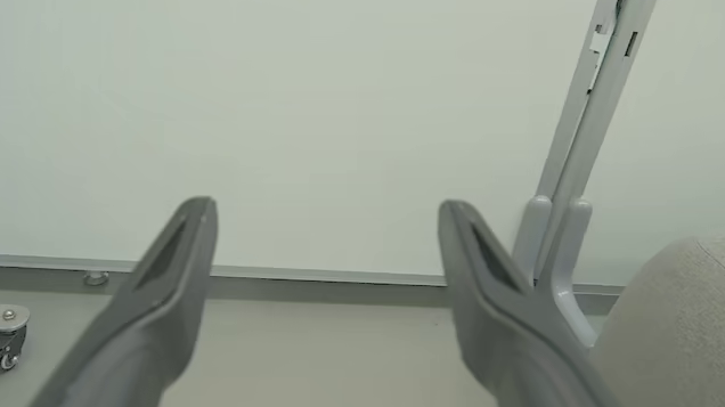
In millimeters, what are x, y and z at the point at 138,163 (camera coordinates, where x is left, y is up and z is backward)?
(306, 55, -742)

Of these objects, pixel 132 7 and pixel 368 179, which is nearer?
pixel 132 7

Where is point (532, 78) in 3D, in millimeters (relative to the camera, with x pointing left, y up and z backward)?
(-235, 174, -790)

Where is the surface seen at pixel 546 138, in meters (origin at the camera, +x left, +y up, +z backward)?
(-0.267, 0.095, -0.837)

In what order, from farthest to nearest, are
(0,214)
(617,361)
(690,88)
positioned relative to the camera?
(690,88) > (0,214) > (617,361)

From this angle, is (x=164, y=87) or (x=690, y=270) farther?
(x=164, y=87)

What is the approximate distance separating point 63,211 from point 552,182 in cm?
72.1

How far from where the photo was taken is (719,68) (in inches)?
32.62

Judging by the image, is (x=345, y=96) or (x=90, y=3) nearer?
(x=90, y=3)

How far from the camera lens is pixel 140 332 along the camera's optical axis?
0.247ft

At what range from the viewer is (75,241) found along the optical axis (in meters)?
0.778

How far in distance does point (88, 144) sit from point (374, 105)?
15.34 inches

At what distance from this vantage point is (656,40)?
31.17 inches

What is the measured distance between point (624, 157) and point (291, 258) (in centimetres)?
52.4

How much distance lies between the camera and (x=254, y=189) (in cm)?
79.2

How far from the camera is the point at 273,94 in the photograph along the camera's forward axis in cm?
73.1

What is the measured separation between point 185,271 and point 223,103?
67.4cm

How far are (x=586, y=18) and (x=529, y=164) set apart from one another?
21.5 cm

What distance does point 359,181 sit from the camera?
81.5 centimetres

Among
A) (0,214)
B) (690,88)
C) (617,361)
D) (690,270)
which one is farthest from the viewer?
(690,88)

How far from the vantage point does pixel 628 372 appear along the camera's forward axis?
25.43 inches

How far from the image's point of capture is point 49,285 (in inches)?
33.22

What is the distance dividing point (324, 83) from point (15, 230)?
48.8 centimetres
